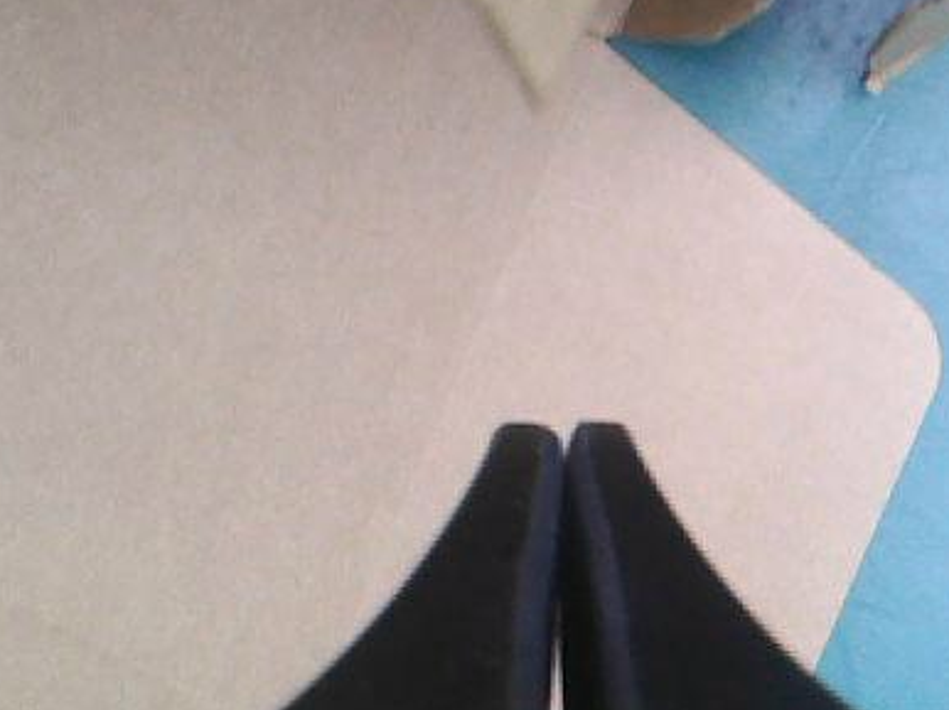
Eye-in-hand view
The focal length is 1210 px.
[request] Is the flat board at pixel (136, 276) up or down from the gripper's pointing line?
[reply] down
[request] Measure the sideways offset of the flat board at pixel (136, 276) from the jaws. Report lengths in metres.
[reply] 0.104 m to the left
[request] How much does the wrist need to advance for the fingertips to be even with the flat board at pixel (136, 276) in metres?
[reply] approx. 0.171 m
